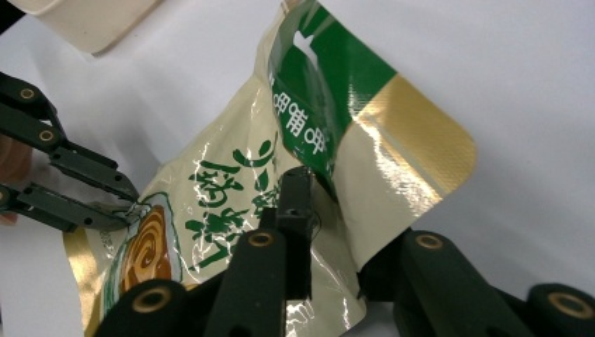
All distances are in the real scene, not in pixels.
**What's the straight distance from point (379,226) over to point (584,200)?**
Best guess: 71 mm.

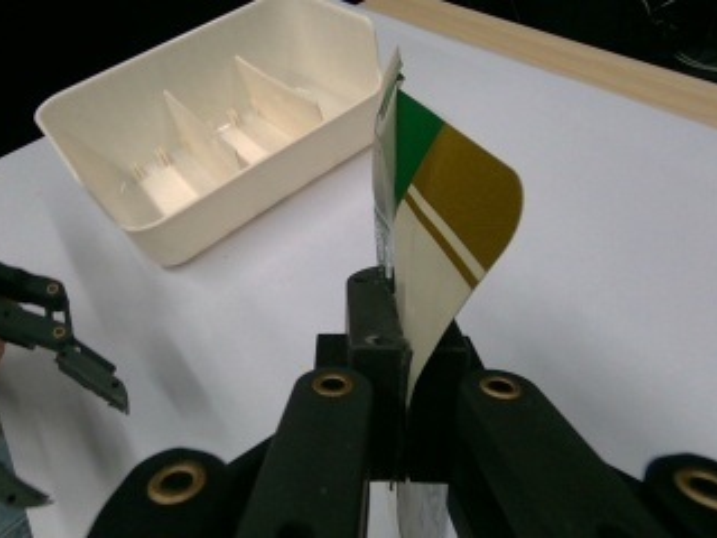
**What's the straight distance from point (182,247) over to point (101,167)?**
Best guess: 127 mm.

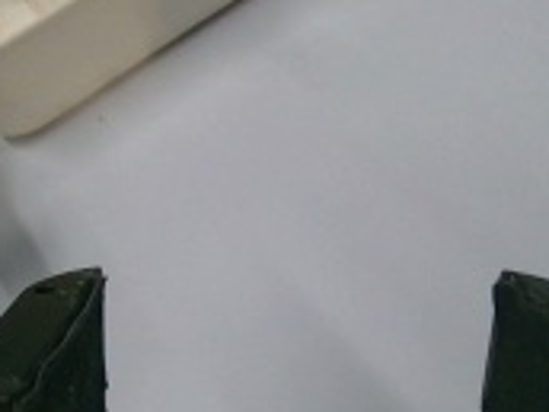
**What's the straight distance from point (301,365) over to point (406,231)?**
Best guess: 57 mm.

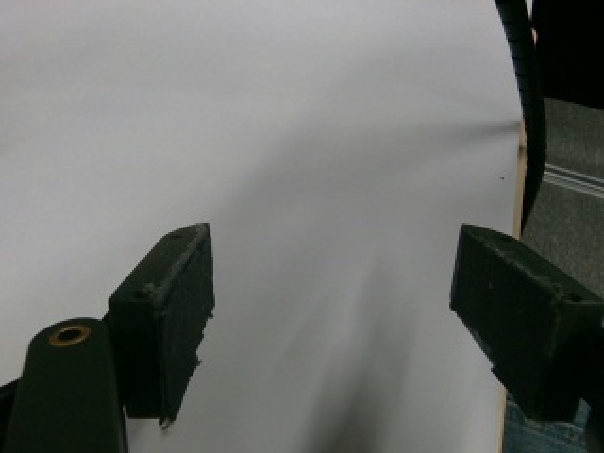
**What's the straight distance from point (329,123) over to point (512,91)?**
Best guess: 130 mm.

